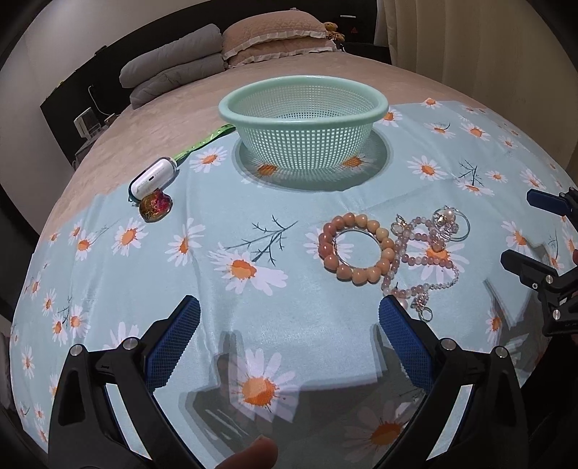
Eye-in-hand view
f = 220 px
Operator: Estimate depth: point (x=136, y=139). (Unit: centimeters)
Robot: Close to 47.5 centimeters.
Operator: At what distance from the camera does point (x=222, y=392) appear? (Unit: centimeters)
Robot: 12.2 centimeters, roughly.
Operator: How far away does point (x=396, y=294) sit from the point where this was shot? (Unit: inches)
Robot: Close to 6.0 inches.
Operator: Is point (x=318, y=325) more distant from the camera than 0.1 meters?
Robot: yes
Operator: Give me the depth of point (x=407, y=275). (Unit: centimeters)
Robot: I'd estimate 16.2 centimeters.
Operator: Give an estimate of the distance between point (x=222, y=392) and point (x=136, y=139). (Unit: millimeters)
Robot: Looks like 643 millimeters.
